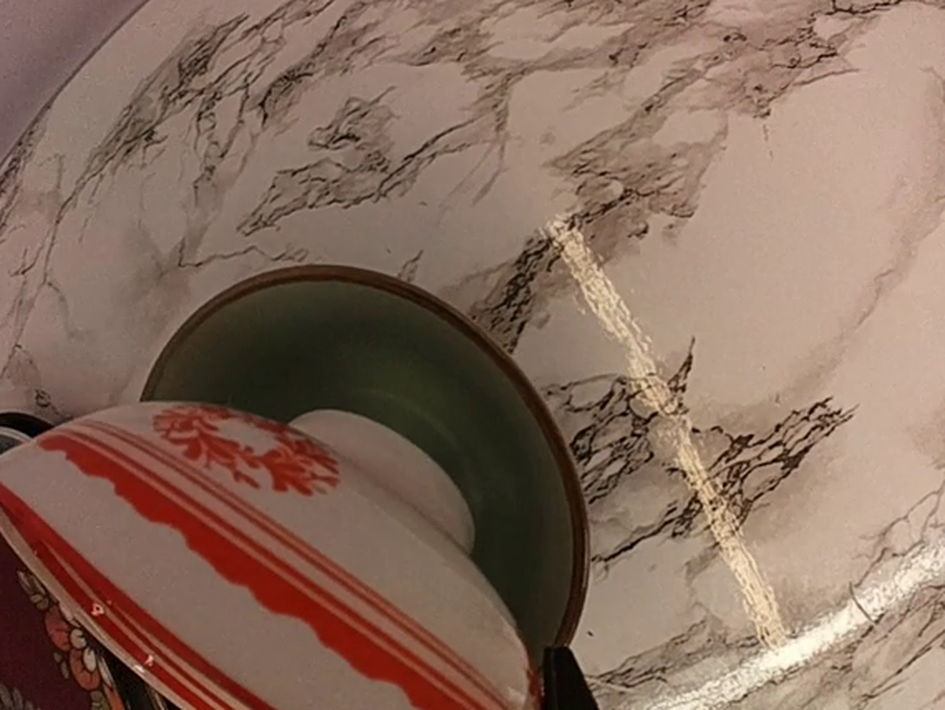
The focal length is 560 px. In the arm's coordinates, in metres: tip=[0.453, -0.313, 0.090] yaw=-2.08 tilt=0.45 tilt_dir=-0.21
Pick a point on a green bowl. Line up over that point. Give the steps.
Green bowl: pixel (358, 369)
Where the gripper would land: (534, 630)
Gap right in the image ≈ -0.038 m
Gap up in the image ≈ 0.056 m
Image right, in the arm's axes = (cos(yaw), sin(yaw)) = (cos(-2.08), sin(-2.08)) = (-0.487, -0.873)
Image up, in the arm's axes = (-sin(yaw), cos(yaw)) = (0.873, -0.487)
Move = gap right × image right + gap up × image up = -0.038 × (-0.487, -0.873) + 0.056 × (0.873, -0.487) = (0.067, 0.006) m
Target = tip + move = (0.453, -0.313) + (0.067, 0.006) = (0.520, -0.307) m
Length of the move = √(0.067² + 0.006²) = 0.067 m
Lined up already (within 0.02 m)? 0.067 ≥ 0.02, so no
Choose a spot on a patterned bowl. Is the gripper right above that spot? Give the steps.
Patterned bowl: pixel (257, 584)
Where the gripper would land: (534, 630)
Gap right in the image ≈ -0.018 m
Gap up in the image ≈ 0.035 m
Image right, in the arm's axes = (cos(yaw), sin(yaw)) = (cos(-2.08), sin(-2.08)) = (-0.487, -0.873)
Image up, in the arm's axes = (-sin(yaw), cos(yaw)) = (0.873, -0.487)
Move = gap right × image right + gap up × image up = -0.018 × (-0.487, -0.873) + 0.035 × (0.873, -0.487) = (0.039, -0.001) m
Target = tip + move = (0.453, -0.313) + (0.039, -0.001) = (0.492, -0.314) m
Length of the move = √(0.039² + (-0.001)²) = 0.039 m
Lined up (within 0.02 m)? 0.039 ≥ 0.02, so no
